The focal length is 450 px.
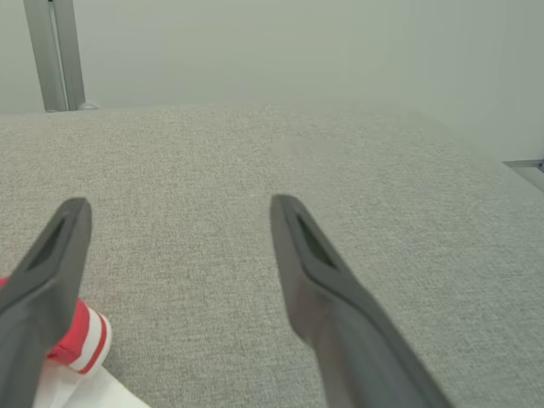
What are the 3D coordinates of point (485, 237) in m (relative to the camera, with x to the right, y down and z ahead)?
(0.136, 0.021, 0.334)

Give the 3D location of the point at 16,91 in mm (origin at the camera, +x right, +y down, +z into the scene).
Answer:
(-424, -187, 675)

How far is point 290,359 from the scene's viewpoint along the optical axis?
228mm

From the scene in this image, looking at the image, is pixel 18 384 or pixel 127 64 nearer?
pixel 18 384

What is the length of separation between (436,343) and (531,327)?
0.057 meters

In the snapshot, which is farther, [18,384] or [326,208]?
[326,208]

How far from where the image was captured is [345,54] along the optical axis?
81.4cm

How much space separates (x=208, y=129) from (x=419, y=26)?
1.827ft

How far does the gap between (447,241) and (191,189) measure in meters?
0.170

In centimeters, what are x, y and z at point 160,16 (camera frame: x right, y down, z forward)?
(-17.4, -30.0, 68.7)

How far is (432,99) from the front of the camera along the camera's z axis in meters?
0.918

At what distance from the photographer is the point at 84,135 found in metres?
0.382

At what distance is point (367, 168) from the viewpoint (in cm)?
38.6

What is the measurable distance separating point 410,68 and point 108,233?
0.732 metres

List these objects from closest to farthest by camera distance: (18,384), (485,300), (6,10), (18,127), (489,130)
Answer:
(18,384)
(485,300)
(18,127)
(6,10)
(489,130)

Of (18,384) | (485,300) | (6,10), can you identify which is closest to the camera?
(18,384)

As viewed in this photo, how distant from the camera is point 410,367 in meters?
0.072

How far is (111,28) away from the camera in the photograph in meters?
0.675

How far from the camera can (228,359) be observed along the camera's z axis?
0.221 m

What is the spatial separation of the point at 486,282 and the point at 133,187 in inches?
8.96

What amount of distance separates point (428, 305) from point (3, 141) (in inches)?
13.60

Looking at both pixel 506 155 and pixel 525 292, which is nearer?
pixel 525 292

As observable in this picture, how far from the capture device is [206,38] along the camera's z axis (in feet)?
2.393
